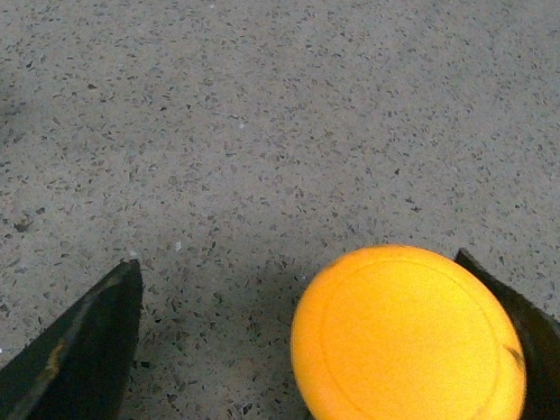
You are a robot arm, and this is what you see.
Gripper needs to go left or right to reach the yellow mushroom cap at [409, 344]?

Easy: right.

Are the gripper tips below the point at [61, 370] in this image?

No.

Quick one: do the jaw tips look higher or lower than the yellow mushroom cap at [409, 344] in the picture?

In the picture, the jaw tips appear higher than the yellow mushroom cap at [409, 344].

